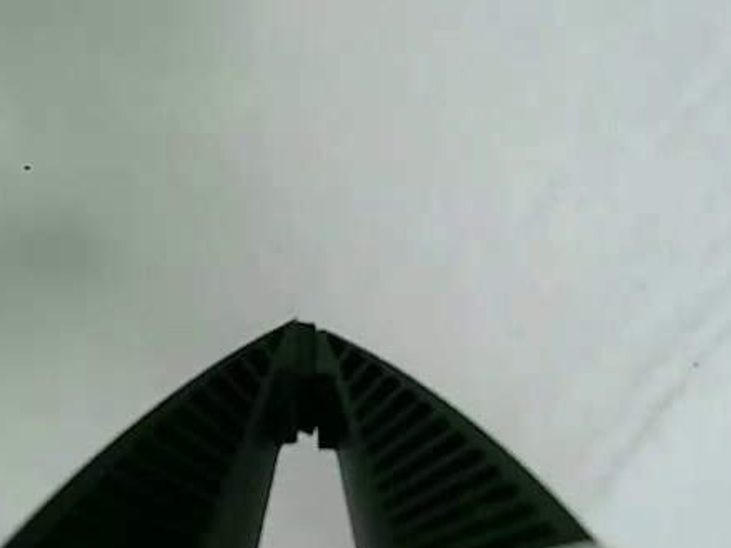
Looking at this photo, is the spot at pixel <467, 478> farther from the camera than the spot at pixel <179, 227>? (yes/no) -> No
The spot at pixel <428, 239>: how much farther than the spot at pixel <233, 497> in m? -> Roughly 0.083 metres
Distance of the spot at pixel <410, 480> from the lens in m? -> Roughly 0.094 metres
